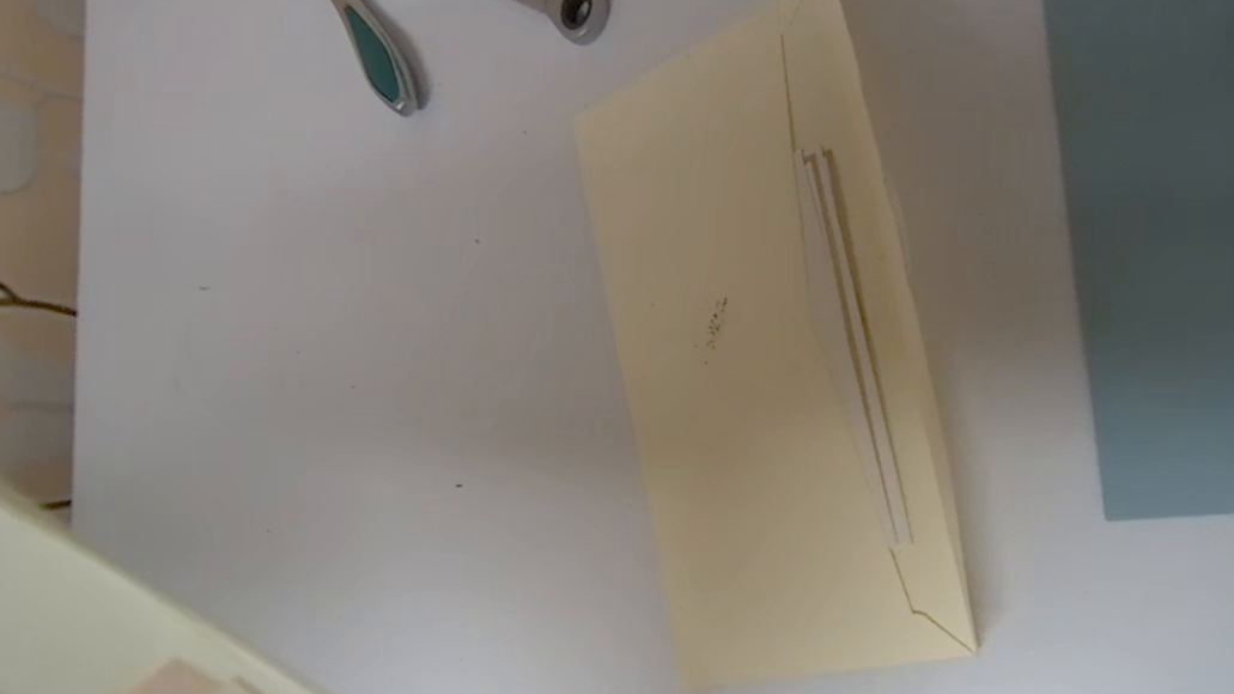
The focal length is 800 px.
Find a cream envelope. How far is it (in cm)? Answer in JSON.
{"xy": [783, 408], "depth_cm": 28.2}
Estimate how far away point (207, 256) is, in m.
0.485
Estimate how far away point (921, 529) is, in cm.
25.7
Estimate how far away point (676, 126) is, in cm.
30.5
